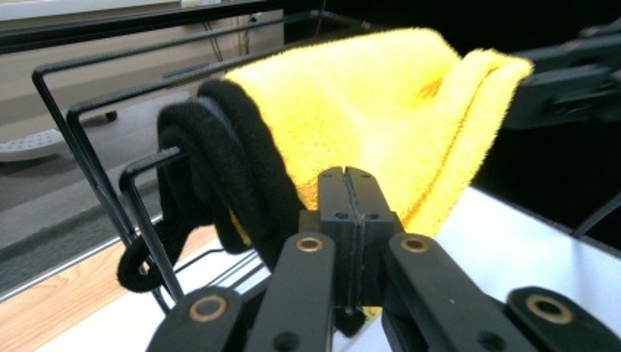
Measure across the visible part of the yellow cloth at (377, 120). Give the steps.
Real size ≈ 10.2 cm
Opposite edges: (245, 90), (488, 146)
Size in pixels = sqrt((488 - 245)^2 + (146 - 90)^2) = 249 px
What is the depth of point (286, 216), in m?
0.120
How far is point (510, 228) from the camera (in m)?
0.444
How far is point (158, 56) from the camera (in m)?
1.258
